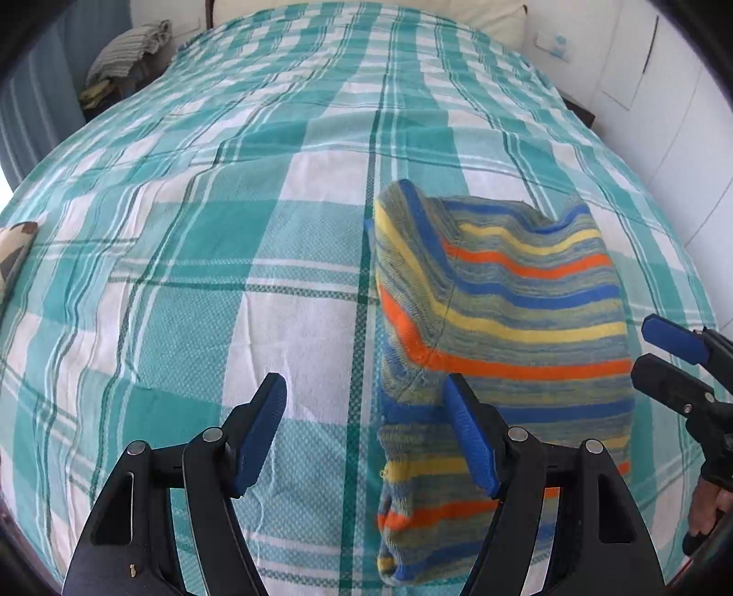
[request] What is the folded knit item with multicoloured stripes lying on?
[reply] A bed with a plaid cover
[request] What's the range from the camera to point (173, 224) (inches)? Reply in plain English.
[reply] The depth is 7.9 in.
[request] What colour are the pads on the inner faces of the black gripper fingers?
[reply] The pads are blue.
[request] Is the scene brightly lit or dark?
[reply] The scene is brightly lit.
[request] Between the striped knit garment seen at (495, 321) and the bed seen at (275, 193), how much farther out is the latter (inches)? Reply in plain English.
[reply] 2.6 in farther.
